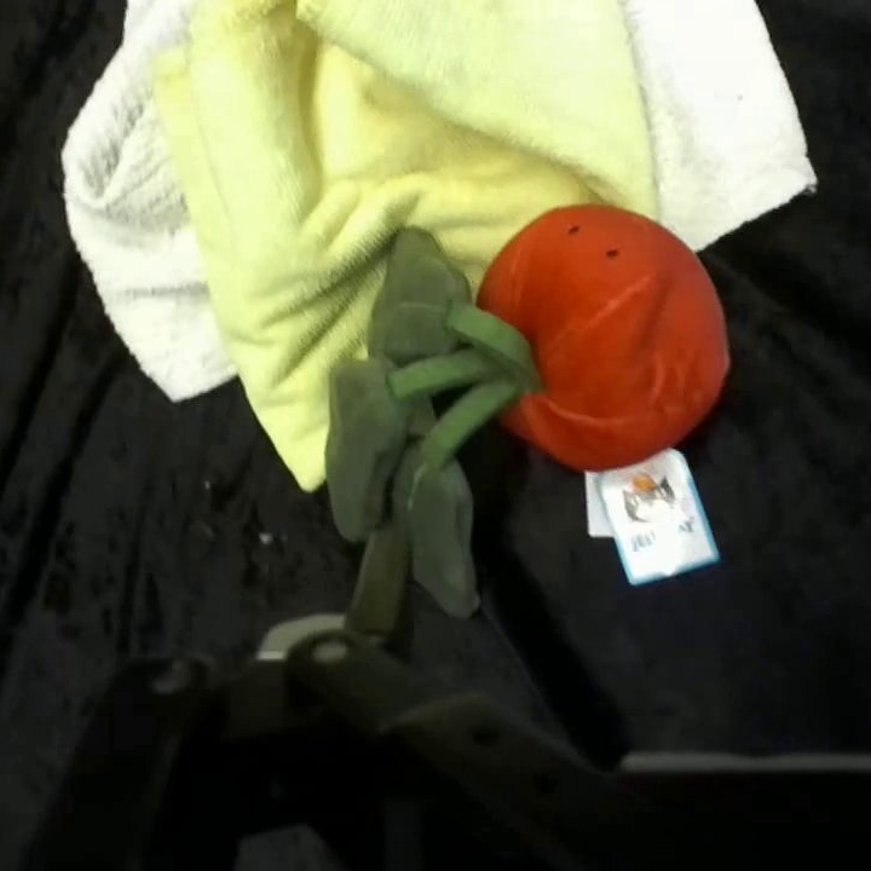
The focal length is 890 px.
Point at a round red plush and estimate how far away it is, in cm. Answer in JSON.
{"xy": [607, 340], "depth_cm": 24.7}
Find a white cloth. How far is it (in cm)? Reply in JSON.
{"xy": [722, 108], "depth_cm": 29.3}
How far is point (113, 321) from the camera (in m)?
0.361
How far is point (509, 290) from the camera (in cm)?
26.6
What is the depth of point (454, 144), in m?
0.290
